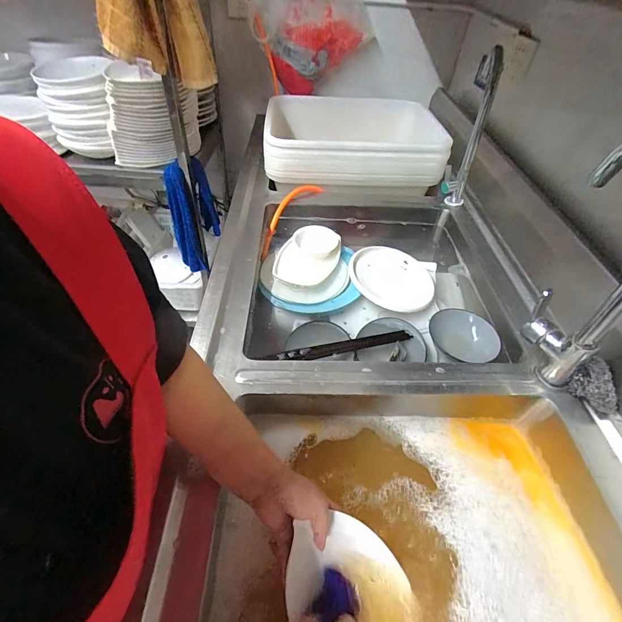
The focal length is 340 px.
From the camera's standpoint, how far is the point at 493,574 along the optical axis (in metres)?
0.442

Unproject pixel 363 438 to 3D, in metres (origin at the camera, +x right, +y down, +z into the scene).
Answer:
(0.090, 0.216, 0.570)

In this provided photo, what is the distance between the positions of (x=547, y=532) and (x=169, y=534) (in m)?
0.508

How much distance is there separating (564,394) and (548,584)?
0.260 metres

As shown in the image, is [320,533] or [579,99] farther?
[579,99]

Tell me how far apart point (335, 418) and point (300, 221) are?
1.865 ft

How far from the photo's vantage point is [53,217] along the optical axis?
0.211 metres

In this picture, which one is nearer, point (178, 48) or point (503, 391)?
point (503, 391)

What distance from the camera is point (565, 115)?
96.5 centimetres

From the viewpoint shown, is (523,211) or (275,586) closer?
(275,586)

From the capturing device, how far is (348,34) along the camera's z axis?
3.521 feet

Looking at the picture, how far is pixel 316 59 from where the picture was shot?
1129 mm

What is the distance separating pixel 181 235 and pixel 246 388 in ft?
2.612

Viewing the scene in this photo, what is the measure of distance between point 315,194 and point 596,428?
31.25 inches

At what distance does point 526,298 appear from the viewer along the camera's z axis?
66.4cm

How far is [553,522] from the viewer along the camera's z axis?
48.5cm

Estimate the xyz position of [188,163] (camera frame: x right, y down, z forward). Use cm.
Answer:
(-36.9, -44.5, 101.7)

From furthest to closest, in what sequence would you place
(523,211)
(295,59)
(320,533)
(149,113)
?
(295,59)
(149,113)
(523,211)
(320,533)

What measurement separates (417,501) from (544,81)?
1.051 m

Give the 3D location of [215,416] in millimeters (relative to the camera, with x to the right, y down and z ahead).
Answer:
(-116, 129, 410)

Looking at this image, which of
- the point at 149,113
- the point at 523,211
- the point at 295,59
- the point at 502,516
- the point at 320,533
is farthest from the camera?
the point at 295,59

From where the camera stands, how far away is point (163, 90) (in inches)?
33.92

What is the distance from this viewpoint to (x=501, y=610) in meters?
0.418
